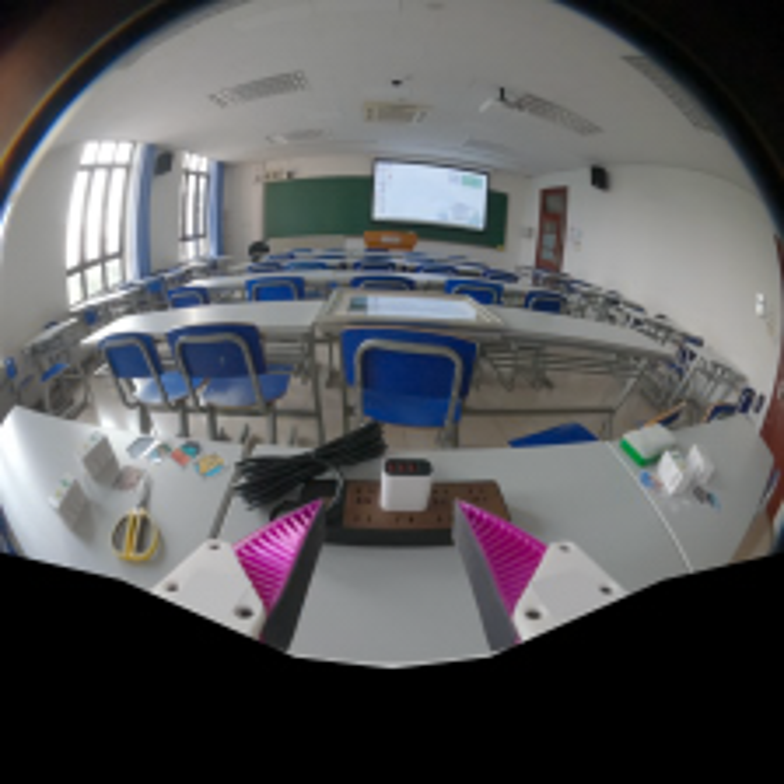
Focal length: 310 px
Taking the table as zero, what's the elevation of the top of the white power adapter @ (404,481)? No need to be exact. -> 85 mm
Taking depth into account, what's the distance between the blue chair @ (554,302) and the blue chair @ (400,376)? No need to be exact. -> 1536 mm
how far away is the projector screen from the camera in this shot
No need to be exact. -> 5576 mm
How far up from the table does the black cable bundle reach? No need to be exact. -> 55 mm
